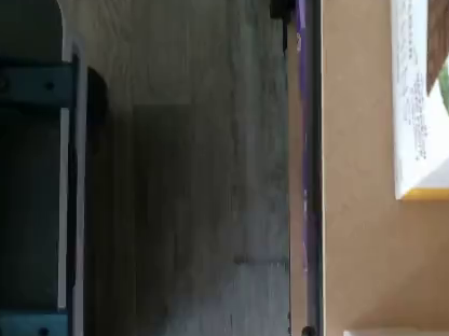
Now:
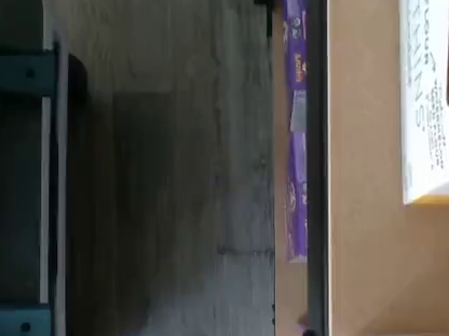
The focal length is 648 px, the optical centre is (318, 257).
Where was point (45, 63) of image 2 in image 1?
[64, 74]
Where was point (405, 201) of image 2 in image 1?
[397, 197]
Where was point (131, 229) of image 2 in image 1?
[149, 240]
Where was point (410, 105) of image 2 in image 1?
[399, 100]
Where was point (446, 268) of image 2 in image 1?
[438, 262]
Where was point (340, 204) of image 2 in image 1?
[333, 199]
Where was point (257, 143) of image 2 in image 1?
[273, 154]
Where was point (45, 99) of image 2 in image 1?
[64, 110]
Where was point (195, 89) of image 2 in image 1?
[213, 102]
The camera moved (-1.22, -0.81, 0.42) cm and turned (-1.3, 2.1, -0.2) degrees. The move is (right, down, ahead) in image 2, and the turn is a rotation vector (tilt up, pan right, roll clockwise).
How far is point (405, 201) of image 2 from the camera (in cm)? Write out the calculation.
In image 1: (397, 197)
Lens distortion: small
Without the rotation = (397, 197) rotated by (1.3, -2.1, 0.2) degrees = (373, 183)
Disparity in x = 373 − 405 = -32 px
Pixels from centre = 373 − 318 = 55 px
Depth = (focal length × move right − pixels from centre × move ahead) / disparity = (648 × (-1.22) − 55 × 0.42) / (-32) = (-790.56 − 23.1) / (-32) = -813.66 / (-32) = 25.4 cm
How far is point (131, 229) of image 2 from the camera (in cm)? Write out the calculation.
In image 1: (149, 240)
Lens distortion: small
Without the rotation = (149, 240) rotated by (1.3, -2.1, 0.2) degrees = (123, 224)
Disparity in x = 123 − 131 = -8 px, too small to triangulate
Depth by eye ≈ 95.3 cm
